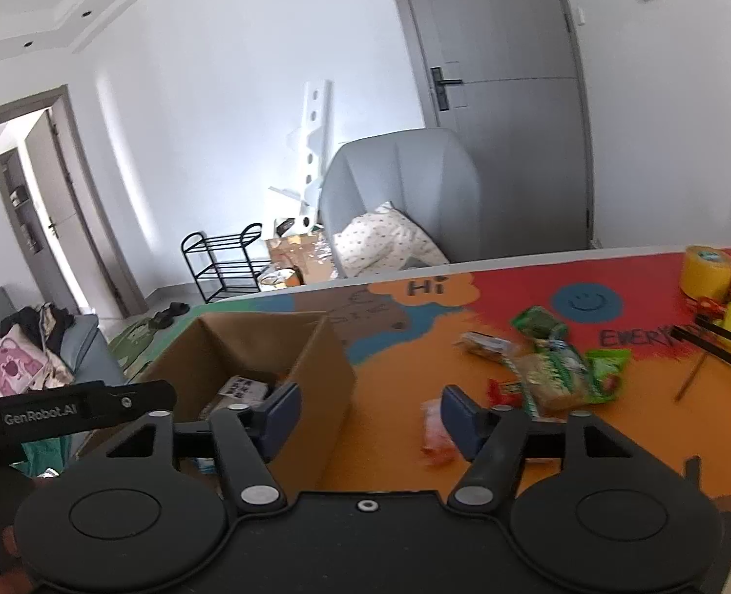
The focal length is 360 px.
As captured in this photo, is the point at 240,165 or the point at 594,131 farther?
the point at 240,165

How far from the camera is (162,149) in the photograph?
82.11 inches

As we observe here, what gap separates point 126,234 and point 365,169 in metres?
2.375

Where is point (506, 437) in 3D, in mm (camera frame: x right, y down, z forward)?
(34, 33, 78)

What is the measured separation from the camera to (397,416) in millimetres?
320

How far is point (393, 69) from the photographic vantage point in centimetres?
160.1

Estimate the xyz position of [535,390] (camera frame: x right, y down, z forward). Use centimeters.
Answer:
(13.4, 7.3, 25.8)

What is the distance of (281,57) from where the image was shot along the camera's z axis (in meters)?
1.657

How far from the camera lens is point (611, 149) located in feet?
4.224

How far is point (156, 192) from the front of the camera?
2.276 meters

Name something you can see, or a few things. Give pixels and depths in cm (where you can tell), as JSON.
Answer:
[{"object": "yellow tape roll", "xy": [707, 271]}, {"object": "grey armchair", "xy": [402, 186], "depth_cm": 106.1}, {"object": "small red packet", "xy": [504, 391], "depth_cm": 28.9}, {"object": "dotted cushion", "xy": [387, 235], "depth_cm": 99.7}, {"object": "blurred orange-red wrapper", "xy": [433, 435], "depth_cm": 26.8}]

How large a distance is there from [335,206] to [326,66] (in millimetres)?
1136

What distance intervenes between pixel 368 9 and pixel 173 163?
1589mm

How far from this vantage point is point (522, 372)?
275mm

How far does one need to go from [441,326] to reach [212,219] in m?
2.252

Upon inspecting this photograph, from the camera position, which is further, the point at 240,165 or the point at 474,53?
the point at 240,165

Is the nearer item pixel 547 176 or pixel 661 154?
pixel 661 154

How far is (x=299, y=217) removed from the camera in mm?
1968
